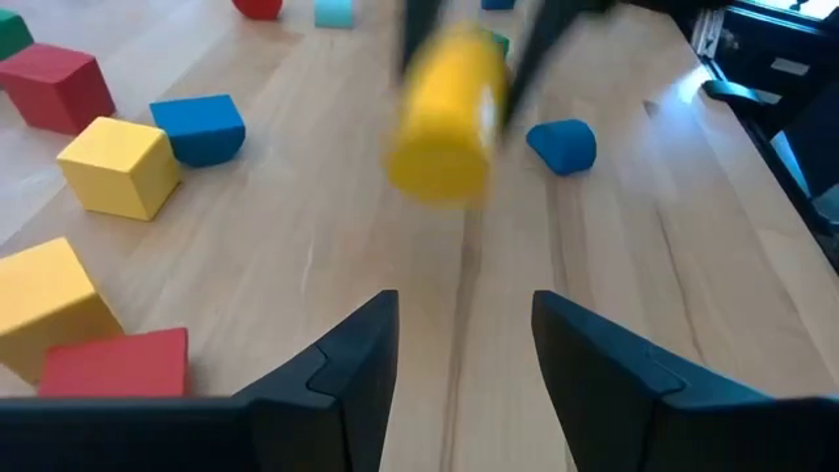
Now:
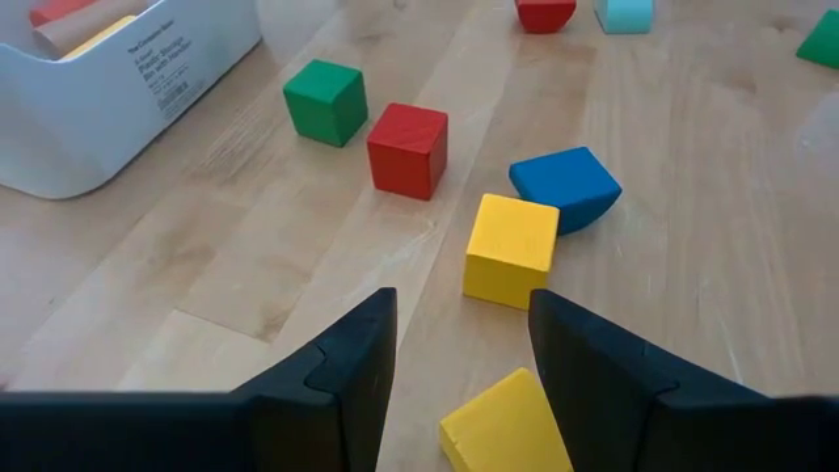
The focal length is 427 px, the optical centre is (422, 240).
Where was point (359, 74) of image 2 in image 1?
[17, 16]
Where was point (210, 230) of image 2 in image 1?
out of view
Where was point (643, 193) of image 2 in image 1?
[291, 141]
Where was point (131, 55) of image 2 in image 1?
out of view
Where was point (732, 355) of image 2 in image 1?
[309, 250]
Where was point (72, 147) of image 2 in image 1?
out of view
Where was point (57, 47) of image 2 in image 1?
out of view
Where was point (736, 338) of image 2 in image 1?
[318, 238]
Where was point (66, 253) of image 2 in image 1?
out of view
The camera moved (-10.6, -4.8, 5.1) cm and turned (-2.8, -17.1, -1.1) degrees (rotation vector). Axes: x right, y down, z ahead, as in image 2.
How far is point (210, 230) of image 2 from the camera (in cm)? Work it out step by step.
Same point in image 1: out of view, so can't triangulate
Depth by eye: about 19.7 cm
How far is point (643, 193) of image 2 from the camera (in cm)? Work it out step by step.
Same point in image 1: (291, 141)
Lens distortion: small
With the camera's turn undone = (291, 141) rotated by (2.8, 17.1, 1.1) degrees = (424, 122)
Parallax in x = 424 - 643 = -219 px
Pixels from centre = 424 - 422 = 2 px
Depth = (focal length * move right - pixels from centre * move ahead) / parallax = (427 * (-10.6) - 2 * 5.1) / (-219) = (-4526.2 - 10.2) / (-219) = -4536.4 / (-219) = 20.7 cm
